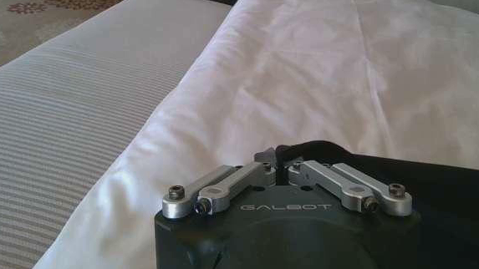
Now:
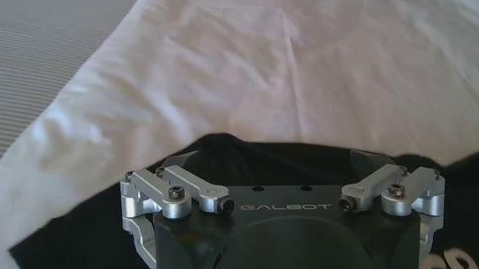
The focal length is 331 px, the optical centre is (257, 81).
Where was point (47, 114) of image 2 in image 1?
[114, 173]
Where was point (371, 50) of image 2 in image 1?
[475, 108]
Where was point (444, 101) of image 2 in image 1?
out of view
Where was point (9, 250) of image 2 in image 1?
out of view
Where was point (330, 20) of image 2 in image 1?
[421, 69]
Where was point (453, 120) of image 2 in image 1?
out of view
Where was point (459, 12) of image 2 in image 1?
out of view
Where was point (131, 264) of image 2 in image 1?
out of view
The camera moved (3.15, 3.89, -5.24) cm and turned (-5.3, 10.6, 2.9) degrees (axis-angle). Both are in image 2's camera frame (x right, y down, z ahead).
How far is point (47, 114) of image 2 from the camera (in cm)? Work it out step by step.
Match in image 1: (114, 173)
Lens distortion: small
Without the rotation = (114, 173) rotated by (5.3, -10.6, -2.9) degrees = (43, 158)
Shift in y = 158 - 114 = 44 px
Pixels from centre = 158 - 81 = 77 px
Depth = (focal length * move down - pixels from centre * move ahead) / shift = (331 * 3.89 - 77 * (-5.24)) / 44 = (1287.59 - (-403.48)) / 44 = 1691.07 / 44 = 38.4 cm
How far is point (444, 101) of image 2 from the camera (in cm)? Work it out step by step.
Match in image 1: out of view, so can't triangulate
Depth: about 57.3 cm
